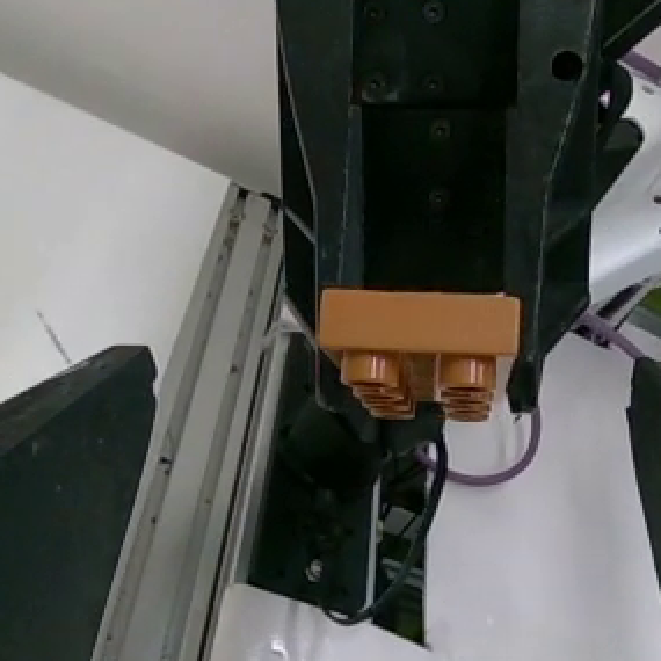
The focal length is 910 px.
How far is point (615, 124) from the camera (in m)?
0.389
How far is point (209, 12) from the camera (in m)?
0.702
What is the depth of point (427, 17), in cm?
22.8
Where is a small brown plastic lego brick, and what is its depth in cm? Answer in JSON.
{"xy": [409, 349], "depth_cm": 14.2}
